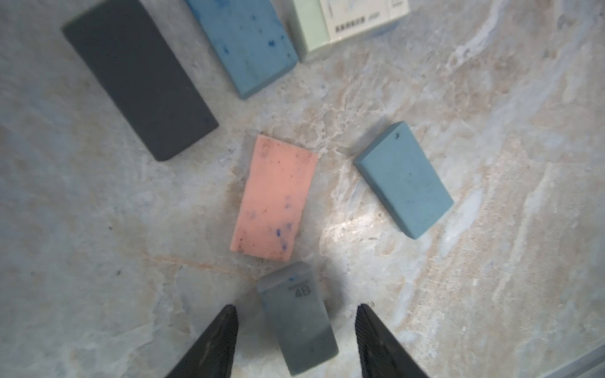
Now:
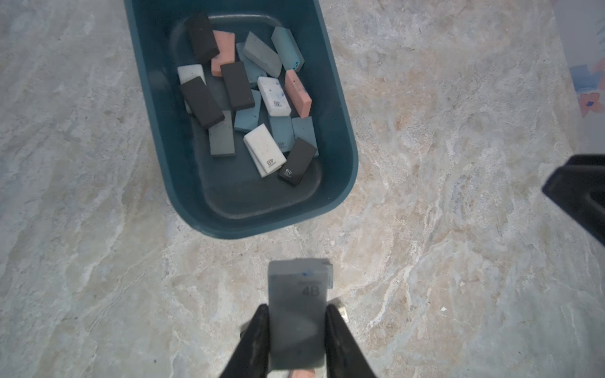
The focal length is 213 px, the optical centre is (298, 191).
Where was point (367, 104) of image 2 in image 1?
out of view
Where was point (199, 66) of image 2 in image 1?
out of view
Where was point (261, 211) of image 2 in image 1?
out of view
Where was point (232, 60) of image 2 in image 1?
out of view
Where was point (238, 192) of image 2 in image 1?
out of view
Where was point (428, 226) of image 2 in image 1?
out of view
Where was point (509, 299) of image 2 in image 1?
out of view
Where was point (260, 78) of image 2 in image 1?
out of view
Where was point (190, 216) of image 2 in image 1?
out of view
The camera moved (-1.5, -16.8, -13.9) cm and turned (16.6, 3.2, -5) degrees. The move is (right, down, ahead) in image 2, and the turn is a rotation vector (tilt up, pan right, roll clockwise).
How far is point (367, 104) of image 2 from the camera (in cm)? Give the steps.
In image 1: out of view, so can't triangulate
Depth ≈ 28.2 cm
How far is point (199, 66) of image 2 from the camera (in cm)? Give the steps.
In image 1: out of view, so can't triangulate
Depth ≈ 22.4 cm
